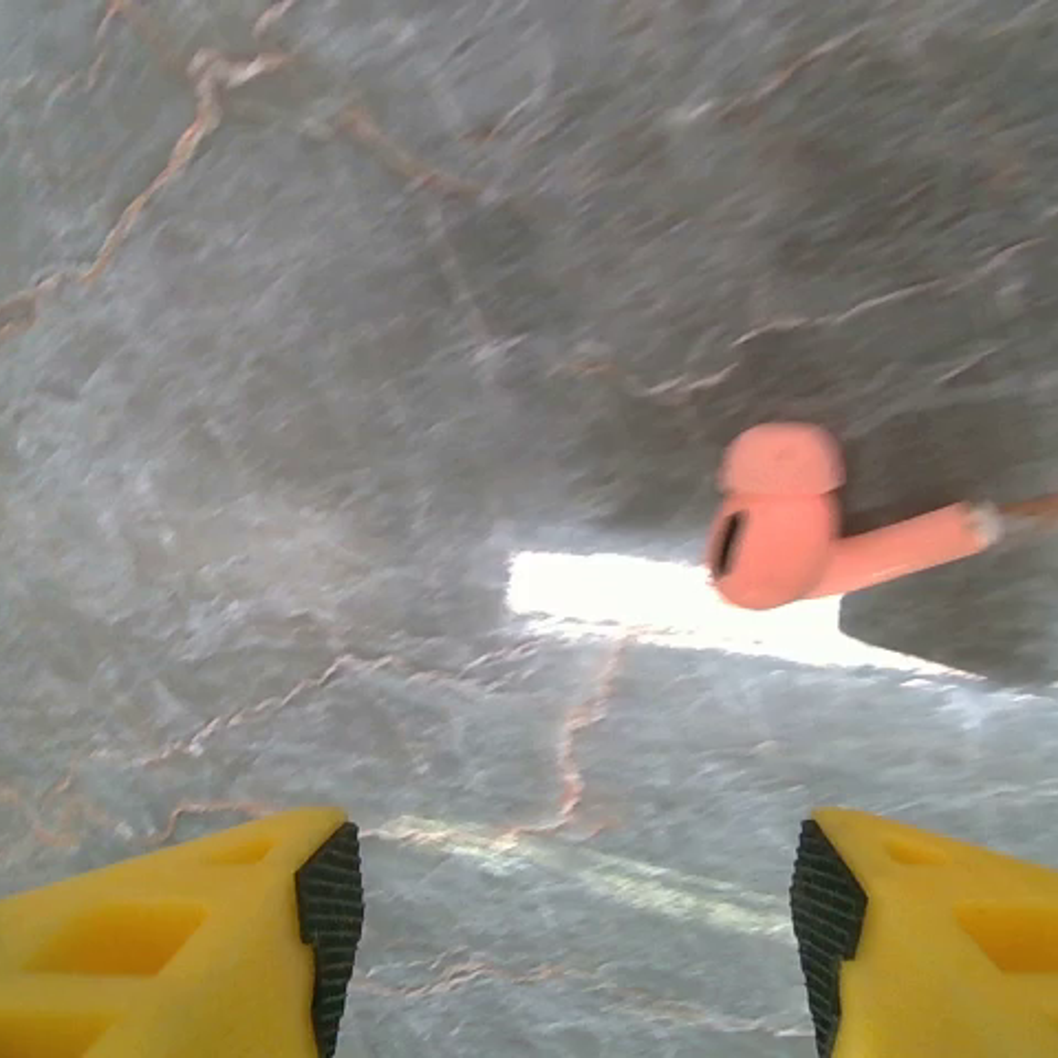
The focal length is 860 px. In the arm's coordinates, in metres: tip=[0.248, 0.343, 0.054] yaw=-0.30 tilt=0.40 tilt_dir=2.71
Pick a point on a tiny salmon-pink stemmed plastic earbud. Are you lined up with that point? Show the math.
Tiny salmon-pink stemmed plastic earbud: at (776, 552)
Spot straight below the gripper: (673, 672)
Gap right in the picture ≈ 0.015 m
Gap up in the picture ≈ 0.027 m
Picture right, in the arm's axes = (cos(yaw), sin(yaw)) = (cos(-0.30), sin(-0.30)) = (0.955, -0.296)
Picture up, in the arm's axes = (-sin(yaw), cos(yaw)) = (0.296, 0.955)
Move = gap right × picture right + gap up × picture up = 0.015 × (0.955, -0.296) + 0.027 × (0.296, 0.955) = (0.022, 0.021) m
Goal = tip + move = (0.248, 0.343) + (0.022, 0.021) = (0.270, 0.364) m
Length of the move = √(0.022² + 0.021²) = 0.030 m
Lined up (within 0.02 m)? 0.030 ≥ 0.02, so no
